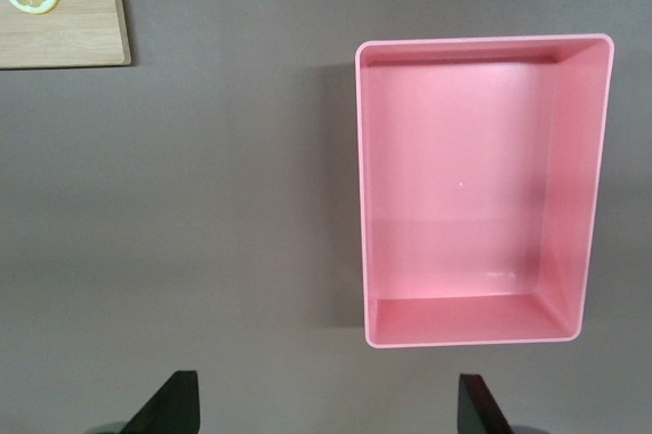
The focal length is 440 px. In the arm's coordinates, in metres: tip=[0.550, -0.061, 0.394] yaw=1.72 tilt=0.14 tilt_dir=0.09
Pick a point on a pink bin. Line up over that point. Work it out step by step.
Pink bin: pixel (480, 129)
Going straight down, the gripper lands at: (352, 189)
Error right in the image ≈ 0.152 m
Error up in the image ≈ 0.070 m
Image right, in the arm's axes = (cos(yaw), sin(yaw)) = (cos(1.72), sin(1.72)) = (-0.149, 0.989)
Image up, in the arm's axes = (-sin(yaw), cos(yaw)) = (-0.989, -0.149)
Move = error right × image right + error up × image up = 0.152 × (-0.149, 0.989) + 0.070 × (-0.989, -0.149) = (-0.092, 0.140) m
Target = tip + move = (0.550, -0.061) + (-0.092, 0.140) = (0.458, 0.079) m
Length of the move = √((-0.092)² + 0.140²) = 0.168 m
Already lined up (within 0.02 m)? 0.168 ≥ 0.02, so no
